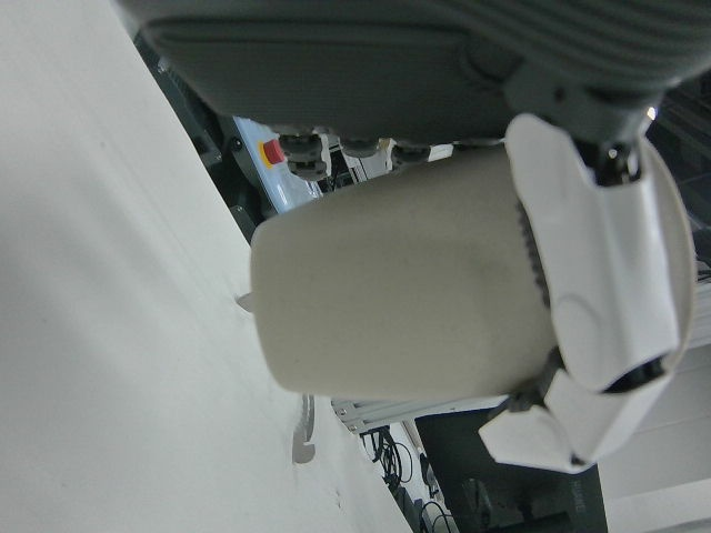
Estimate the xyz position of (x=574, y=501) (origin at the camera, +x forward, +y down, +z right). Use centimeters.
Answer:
(106.9, 49.5, 45.4)

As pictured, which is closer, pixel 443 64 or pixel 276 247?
pixel 443 64

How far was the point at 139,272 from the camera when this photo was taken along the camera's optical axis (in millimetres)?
336

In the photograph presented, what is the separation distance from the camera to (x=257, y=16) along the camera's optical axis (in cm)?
7.0

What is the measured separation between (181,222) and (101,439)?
191 mm

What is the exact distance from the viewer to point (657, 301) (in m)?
0.076

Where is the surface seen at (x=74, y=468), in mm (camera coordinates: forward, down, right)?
(242, 96, -133)

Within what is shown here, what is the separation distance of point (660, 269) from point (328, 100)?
0.188 ft

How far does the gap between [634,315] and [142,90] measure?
0.426m

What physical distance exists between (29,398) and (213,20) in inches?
8.79

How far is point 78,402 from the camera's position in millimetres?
256

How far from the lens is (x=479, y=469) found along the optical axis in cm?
106.6

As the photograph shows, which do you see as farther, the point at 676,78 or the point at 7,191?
the point at 7,191

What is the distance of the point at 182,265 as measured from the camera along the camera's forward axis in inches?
15.40

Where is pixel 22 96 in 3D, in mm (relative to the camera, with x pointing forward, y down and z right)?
(282, -93, -184)

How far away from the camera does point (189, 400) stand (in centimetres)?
34.7

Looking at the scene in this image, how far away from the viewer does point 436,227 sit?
0.111 metres

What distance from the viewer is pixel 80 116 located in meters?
0.326

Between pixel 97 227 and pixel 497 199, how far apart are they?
10.83 inches

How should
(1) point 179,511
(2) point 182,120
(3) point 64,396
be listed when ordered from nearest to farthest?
(3) point 64,396
(1) point 179,511
(2) point 182,120

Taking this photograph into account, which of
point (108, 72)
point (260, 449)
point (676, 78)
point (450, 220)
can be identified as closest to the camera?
point (676, 78)

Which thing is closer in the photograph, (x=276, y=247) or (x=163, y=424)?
(x=276, y=247)
